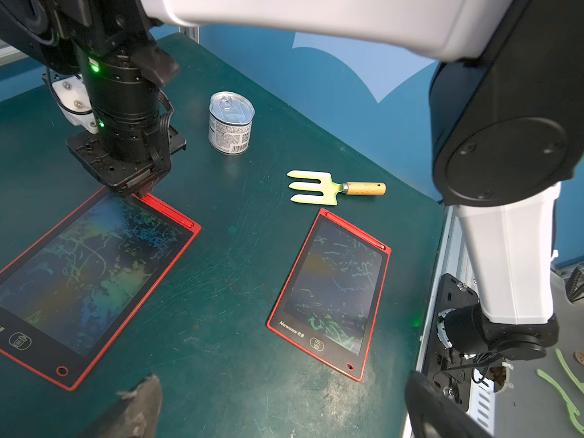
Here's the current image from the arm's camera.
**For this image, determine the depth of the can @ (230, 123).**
394 mm

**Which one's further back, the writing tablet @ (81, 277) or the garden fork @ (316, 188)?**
the garden fork

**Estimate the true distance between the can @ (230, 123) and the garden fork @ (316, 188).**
177 mm

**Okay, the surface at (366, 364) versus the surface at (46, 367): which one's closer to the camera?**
the surface at (46, 367)

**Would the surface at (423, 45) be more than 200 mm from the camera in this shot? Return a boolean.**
false

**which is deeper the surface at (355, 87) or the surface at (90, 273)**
the surface at (355, 87)

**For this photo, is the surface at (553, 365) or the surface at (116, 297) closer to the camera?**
the surface at (116, 297)

